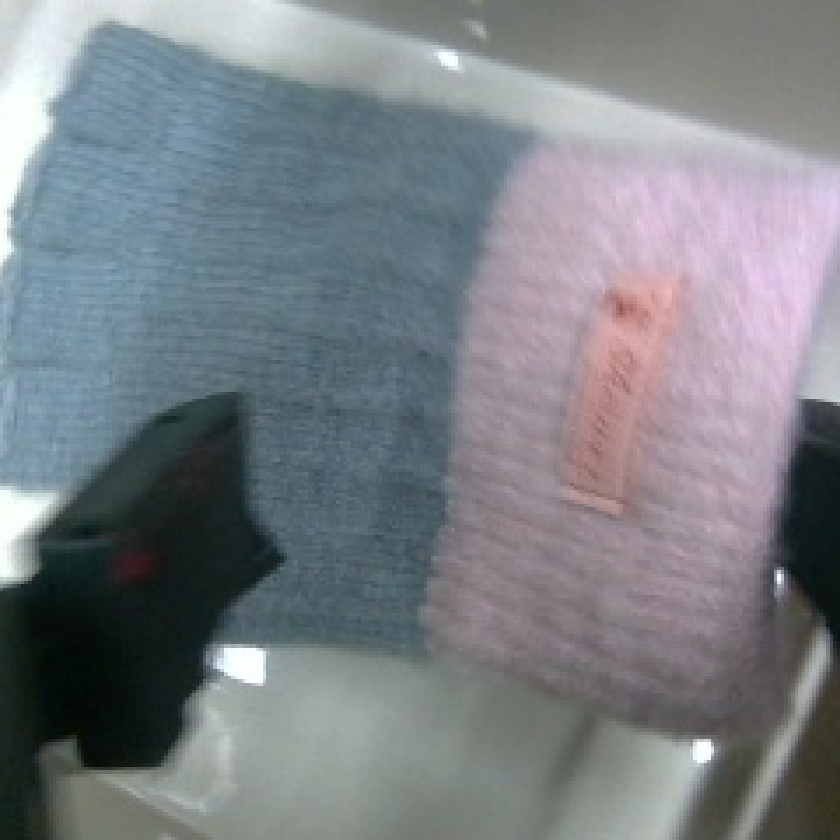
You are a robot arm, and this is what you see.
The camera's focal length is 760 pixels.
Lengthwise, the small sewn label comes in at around 1.1 inches.
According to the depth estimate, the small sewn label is 3.6 inches from the camera.
